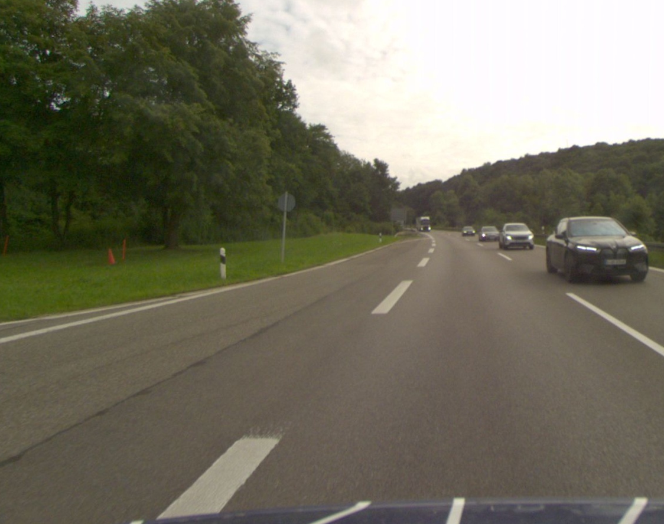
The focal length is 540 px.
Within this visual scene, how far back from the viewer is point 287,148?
1883 inches

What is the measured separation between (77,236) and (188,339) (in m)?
31.0

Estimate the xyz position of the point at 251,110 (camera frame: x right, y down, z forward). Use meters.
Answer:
(-4.16, -8.75, 32.40)

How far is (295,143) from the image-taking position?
55.8m

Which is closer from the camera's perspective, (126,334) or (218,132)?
(126,334)

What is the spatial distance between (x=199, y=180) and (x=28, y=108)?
8749 mm

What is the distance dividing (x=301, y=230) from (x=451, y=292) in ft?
154

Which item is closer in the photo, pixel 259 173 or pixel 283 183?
pixel 259 173

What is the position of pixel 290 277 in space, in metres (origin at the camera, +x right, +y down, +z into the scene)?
(-1.14, 0.51, 19.21)

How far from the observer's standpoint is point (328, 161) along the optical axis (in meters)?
62.1

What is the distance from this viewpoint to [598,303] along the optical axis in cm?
997

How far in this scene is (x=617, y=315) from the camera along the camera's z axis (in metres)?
8.63

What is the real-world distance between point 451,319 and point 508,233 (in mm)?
26237

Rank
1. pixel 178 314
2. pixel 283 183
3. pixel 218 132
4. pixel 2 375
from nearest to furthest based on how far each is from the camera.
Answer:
pixel 2 375 < pixel 178 314 < pixel 218 132 < pixel 283 183

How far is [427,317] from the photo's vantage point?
9.87 m

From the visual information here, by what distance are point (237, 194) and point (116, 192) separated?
746cm

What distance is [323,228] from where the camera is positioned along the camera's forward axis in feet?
212

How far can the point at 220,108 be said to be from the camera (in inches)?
1224

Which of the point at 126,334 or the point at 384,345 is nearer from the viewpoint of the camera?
the point at 384,345

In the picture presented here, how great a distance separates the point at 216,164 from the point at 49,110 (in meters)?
8.65

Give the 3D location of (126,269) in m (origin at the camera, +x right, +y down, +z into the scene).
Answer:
(-7.64, 0.25, 23.93)

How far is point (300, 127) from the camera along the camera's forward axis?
48.9 meters

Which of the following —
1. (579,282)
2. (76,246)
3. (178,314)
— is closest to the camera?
(178,314)
